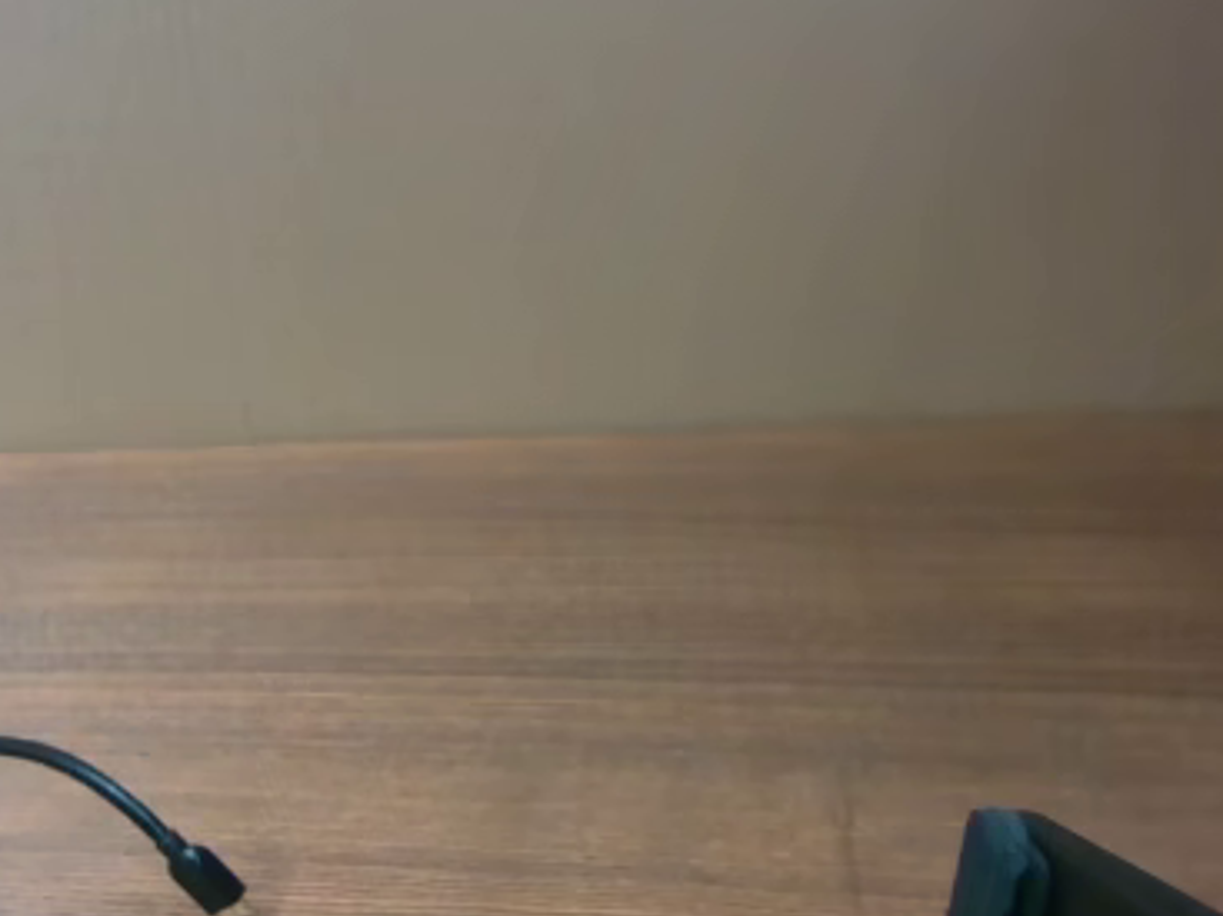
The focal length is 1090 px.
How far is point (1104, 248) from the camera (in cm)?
56.0
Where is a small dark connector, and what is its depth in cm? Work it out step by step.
Pixel: (198, 871)
Endpoints: (176, 849), (242, 915)
Apparent size = √((242 - 176)² + (915 - 849)²) = 93 px
True size ≈ 2.8 cm
Distance from the camera = focal length × true size / apparent size = 1090 × 2.8 / 93 = 32.8 cm
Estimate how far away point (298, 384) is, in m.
0.649
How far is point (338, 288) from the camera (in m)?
0.620
